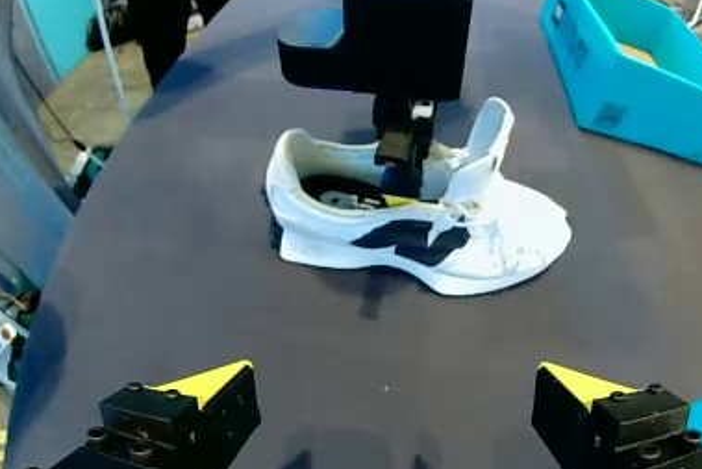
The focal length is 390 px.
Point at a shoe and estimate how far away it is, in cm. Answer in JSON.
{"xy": [478, 234], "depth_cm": 33.2}
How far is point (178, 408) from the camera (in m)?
0.070
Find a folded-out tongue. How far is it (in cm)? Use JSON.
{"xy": [475, 175], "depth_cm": 28.3}
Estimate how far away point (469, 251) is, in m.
0.338
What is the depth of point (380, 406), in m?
0.303
